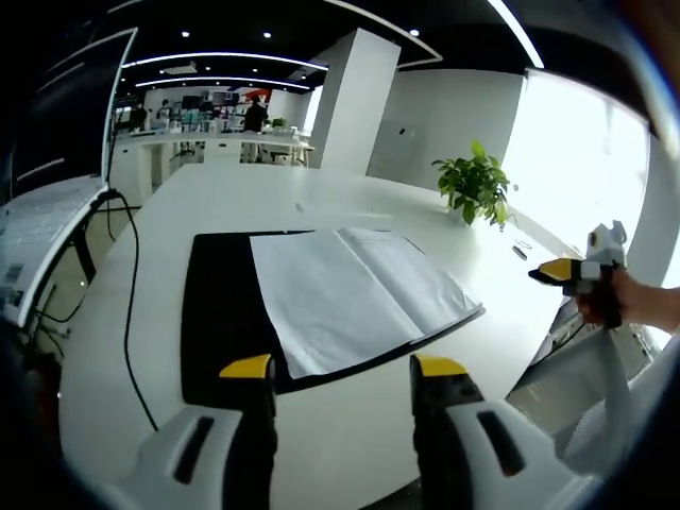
Given the potted plant at [476, 186] and the folder at [340, 287], return the one farther from the camera.
potted plant
Of pixel [515, 197] and pixel [388, 146], which lies nearer to the camera?
pixel [515, 197]
Straight-line distance, the potted plant at [476, 186] to pixel [209, 116]? Report lengths in meters.
5.15
Compute the depth of pixel [440, 98] in camera coordinates. Report lengths in meters.
2.54
What's the range from the camera to pixel [425, 172]? Report lengths in meters.
2.96
Determine the additional camera distance of pixel [238, 78] over pixel [209, 116]. Report lengths in meters.
0.89
